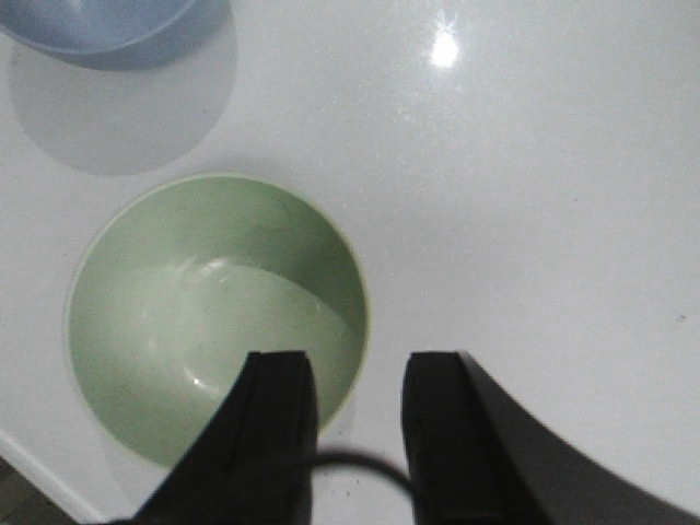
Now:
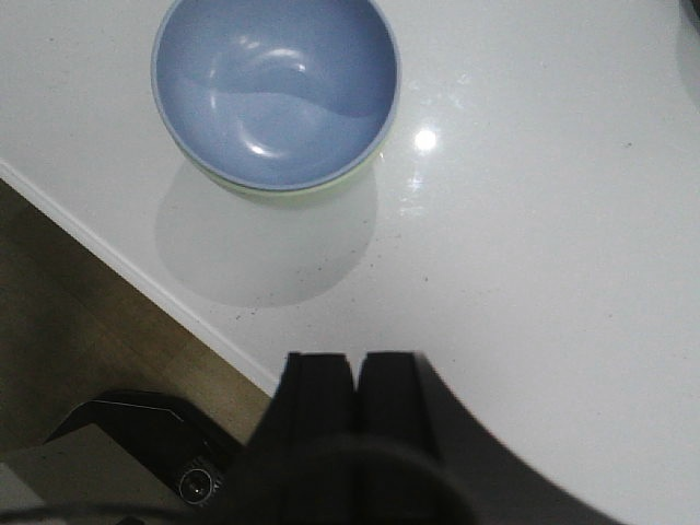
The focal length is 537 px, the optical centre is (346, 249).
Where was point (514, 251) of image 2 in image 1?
hidden
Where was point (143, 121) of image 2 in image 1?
[57, 296]
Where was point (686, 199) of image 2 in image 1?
out of view
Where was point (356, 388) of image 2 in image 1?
on the gripper
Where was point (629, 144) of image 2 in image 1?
[685, 311]
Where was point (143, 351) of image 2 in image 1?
hidden
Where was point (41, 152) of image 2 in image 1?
out of view
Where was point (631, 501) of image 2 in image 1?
out of view
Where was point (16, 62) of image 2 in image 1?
out of view
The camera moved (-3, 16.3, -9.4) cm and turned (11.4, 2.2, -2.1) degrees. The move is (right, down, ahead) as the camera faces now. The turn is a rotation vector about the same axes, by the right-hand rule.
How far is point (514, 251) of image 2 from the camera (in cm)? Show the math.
Match in image 1: hidden, so can't triangulate
Estimated depth ≈ 33.8 cm
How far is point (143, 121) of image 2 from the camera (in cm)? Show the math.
Match in image 1: (57, 296)
Lens distortion: small
With the camera's turn undone = (57, 296) rotated by (-11.4, -2.2, 2.1) degrees = (15, 398)
Disparity in y = 398 - 121 = 277 px
Pixels from centre = 398 - 249 = 149 px
Depth = (focal length · move down - pixels from centre · move ahead) / disparity = (537 · 16.3 - 149 · (-9.4)) / 277 = (8753.1 - (-1400.6)) / 277 = 10153.7 / 277 = 36.7 cm
